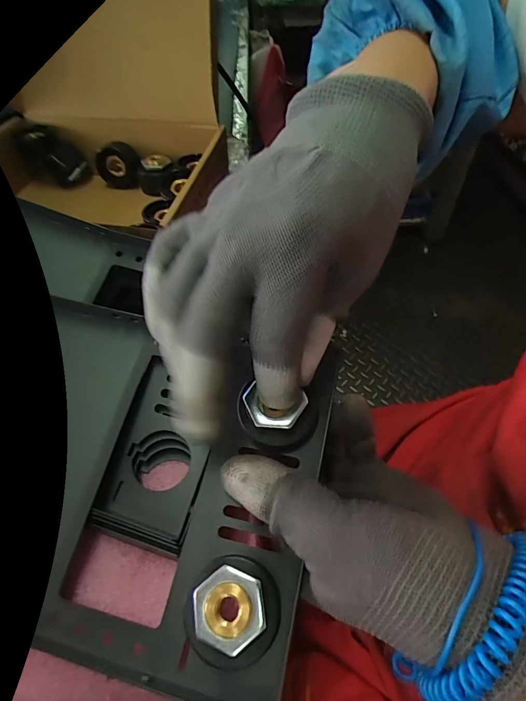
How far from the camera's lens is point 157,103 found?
399 mm

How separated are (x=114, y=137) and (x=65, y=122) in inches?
2.00

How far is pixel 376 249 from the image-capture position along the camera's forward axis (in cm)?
16.3

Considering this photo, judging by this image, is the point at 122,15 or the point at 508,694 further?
the point at 122,15

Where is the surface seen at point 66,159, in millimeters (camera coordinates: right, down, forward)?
(-197, -192, 411)

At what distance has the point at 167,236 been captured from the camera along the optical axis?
6.79 inches

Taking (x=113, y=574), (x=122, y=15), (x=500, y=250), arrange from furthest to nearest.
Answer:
1. (x=500, y=250)
2. (x=122, y=15)
3. (x=113, y=574)

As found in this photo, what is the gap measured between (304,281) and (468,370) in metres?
1.313

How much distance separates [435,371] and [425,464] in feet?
2.934

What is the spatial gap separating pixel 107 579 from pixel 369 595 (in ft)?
0.422

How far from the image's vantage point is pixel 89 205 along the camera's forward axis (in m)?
0.433

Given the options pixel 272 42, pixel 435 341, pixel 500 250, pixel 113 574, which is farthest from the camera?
pixel 500 250

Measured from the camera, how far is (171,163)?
397mm

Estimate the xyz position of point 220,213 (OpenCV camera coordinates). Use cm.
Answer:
(-1.6, -5.3, 15.7)

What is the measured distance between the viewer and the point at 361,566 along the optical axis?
13.6 cm

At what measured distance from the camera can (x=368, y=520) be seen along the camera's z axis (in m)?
0.143

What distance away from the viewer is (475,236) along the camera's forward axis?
4.754 feet

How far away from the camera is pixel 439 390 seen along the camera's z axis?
1139mm

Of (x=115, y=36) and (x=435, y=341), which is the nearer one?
(x=115, y=36)

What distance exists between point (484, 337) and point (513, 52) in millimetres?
1227

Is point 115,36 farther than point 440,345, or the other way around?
point 440,345

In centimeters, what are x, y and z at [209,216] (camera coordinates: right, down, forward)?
(-2.2, -5.5, 16.7)

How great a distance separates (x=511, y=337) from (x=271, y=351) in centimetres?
142.2
